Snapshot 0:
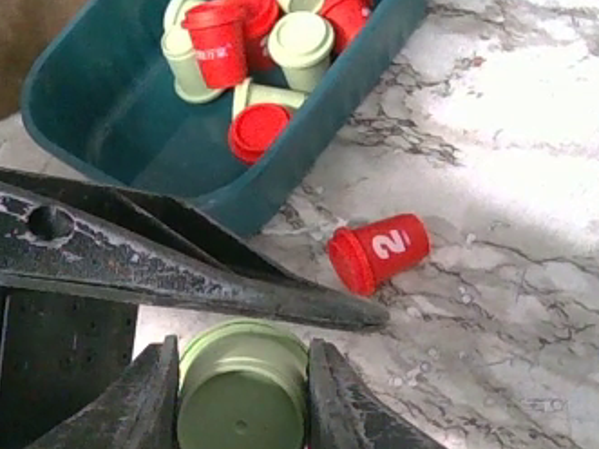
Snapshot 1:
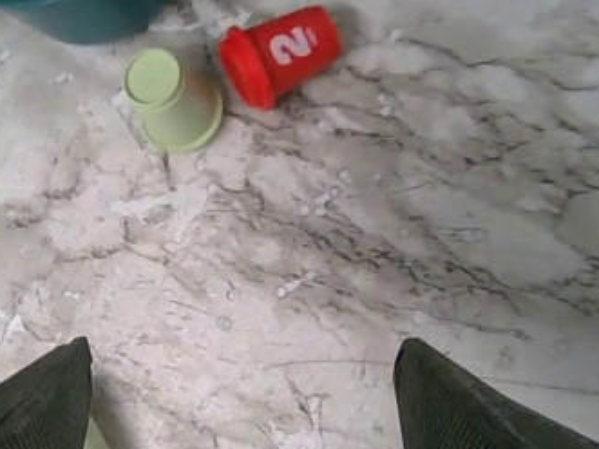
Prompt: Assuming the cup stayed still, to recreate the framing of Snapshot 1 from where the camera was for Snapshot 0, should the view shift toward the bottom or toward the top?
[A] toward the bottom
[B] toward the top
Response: A

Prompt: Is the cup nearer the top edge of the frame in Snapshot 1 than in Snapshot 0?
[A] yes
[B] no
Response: A

